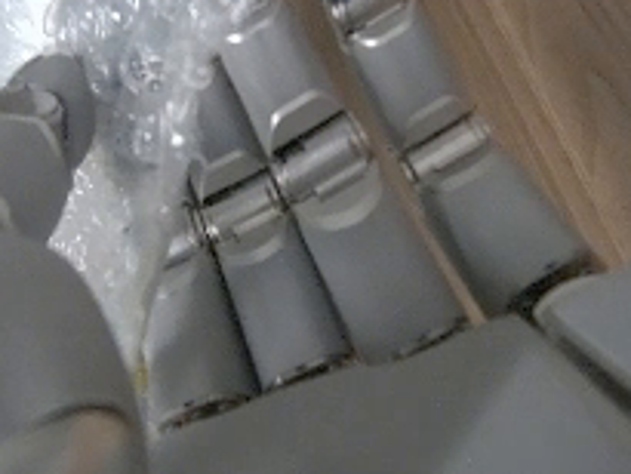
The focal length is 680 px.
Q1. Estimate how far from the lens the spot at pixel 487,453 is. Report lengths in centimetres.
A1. Approx. 6.5cm.

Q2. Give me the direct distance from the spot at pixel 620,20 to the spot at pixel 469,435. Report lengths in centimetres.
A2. Approx. 25.0cm.

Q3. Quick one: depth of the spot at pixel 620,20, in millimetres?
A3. Approx. 276mm.

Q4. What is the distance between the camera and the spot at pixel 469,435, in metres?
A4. Approx. 0.067m.

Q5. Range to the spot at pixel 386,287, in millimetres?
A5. Approx. 105mm.

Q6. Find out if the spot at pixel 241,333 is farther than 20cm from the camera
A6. No.

